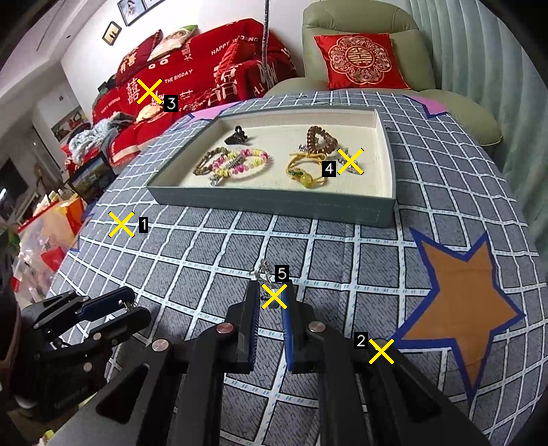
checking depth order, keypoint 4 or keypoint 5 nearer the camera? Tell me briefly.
Closer: keypoint 5
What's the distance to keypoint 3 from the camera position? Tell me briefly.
Roughly 139cm from the viewpoint.
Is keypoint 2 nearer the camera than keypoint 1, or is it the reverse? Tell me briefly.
Closer: keypoint 2
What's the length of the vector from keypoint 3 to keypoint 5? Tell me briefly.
Roughly 218cm.
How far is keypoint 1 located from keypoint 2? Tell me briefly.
approx 35cm
